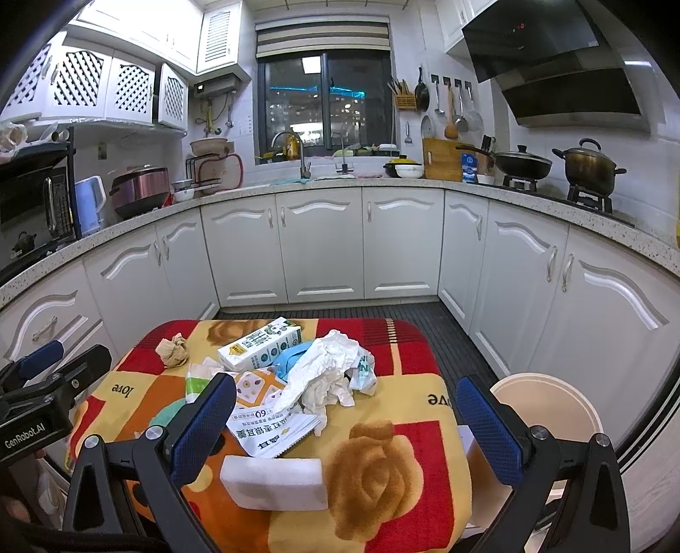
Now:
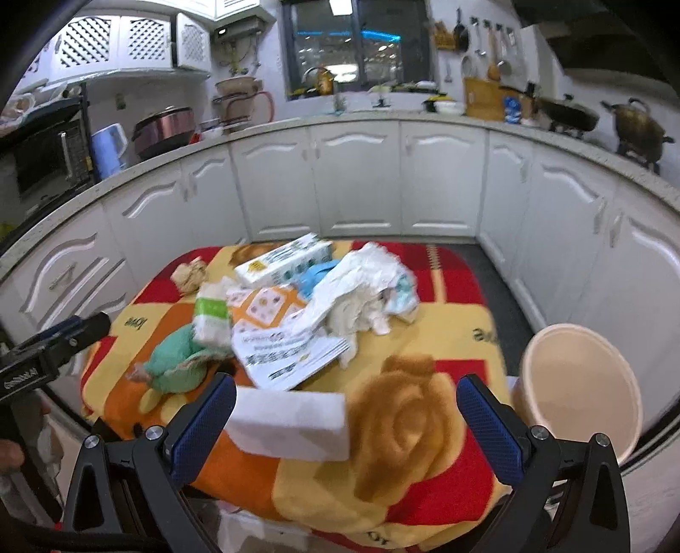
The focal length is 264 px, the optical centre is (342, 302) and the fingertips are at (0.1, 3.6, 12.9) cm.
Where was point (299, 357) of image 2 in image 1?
[281, 430]
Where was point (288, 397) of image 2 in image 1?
[274, 462]
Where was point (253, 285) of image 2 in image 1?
[236, 367]
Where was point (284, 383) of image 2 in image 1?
[271, 452]
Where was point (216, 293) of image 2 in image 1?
[203, 373]
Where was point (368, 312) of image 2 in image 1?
[335, 389]
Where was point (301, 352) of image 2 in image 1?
[282, 426]
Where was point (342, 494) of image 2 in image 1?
[326, 536]
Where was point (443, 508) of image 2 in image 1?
[412, 540]
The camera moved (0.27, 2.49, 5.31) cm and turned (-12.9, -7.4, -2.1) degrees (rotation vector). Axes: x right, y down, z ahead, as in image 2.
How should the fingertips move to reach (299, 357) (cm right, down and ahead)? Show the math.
Same point in image 1: (281, 430)
Lens distortion: too large to triangulate
Estimated depth ~ 21.9 cm
Right of the camera = (x - centre x) * depth / focal length = (299 - 342) * 21.9 / 264 = -3.6 cm
Down from the camera = (y - centre y) * depth / focal length = (357 - 302) * 21.9 / 264 = 4.6 cm
Offset = (right, down, depth) - fingertips = (-3.6, 4.6, 21.9) - (0.1, 3.6, 12.9) = (-3.7, 1.0, 9.0) cm
Between the fingers? no
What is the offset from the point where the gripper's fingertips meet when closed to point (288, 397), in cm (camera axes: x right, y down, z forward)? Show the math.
Same point in image 1: (274, 462)
Lens distortion: too large to triangulate
Estimated depth ~ 17.2 cm
Right of the camera ~ -3.8 cm
Down from the camera ~ 6.6 cm
Offset = (right, down, depth) - fingertips = (-3.8, 6.6, 17.2) - (0.1, 3.6, 12.9) = (-3.9, 3.0, 4.3) cm
Between the fingers? no
